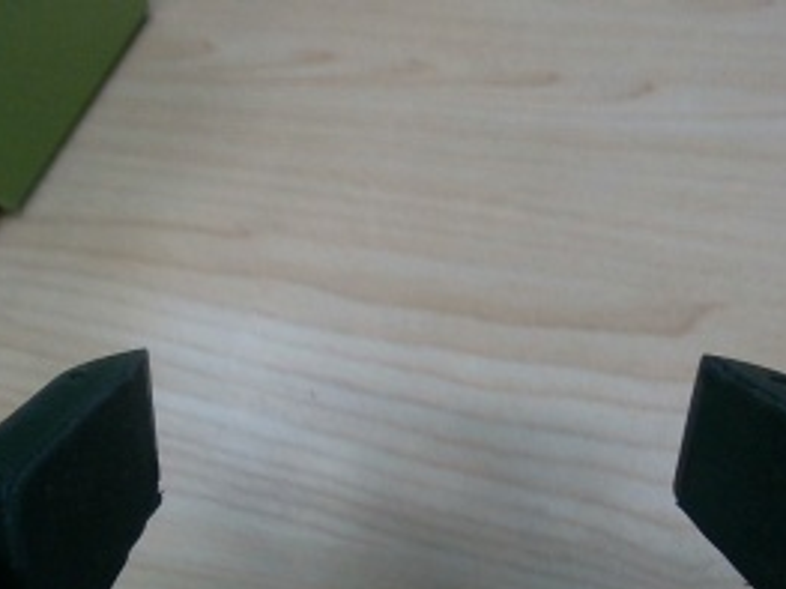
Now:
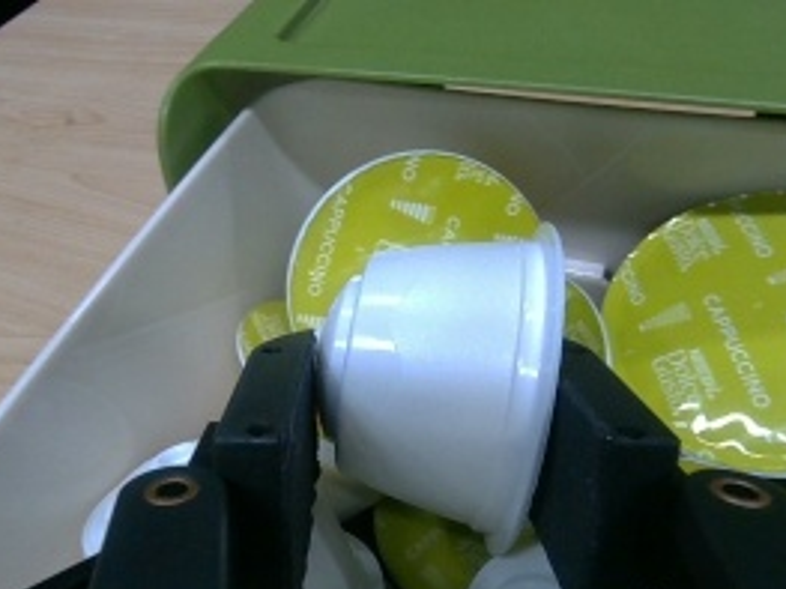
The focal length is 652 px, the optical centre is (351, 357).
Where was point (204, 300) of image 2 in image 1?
out of view
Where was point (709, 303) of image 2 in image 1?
out of view
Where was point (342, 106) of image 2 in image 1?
out of view
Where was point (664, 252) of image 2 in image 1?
out of view
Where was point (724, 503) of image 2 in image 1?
on the gripper
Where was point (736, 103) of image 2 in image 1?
out of view
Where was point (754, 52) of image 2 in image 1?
out of view
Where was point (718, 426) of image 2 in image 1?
out of view
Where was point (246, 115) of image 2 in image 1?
out of view
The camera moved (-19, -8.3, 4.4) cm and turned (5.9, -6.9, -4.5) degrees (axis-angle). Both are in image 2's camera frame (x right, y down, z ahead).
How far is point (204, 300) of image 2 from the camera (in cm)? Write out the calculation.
Same point in image 1: out of view, so can't triangulate
Depth ≈ 13.2 cm
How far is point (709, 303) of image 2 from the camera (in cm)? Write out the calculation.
Same point in image 1: out of view, so can't triangulate
Depth ≈ 11.4 cm
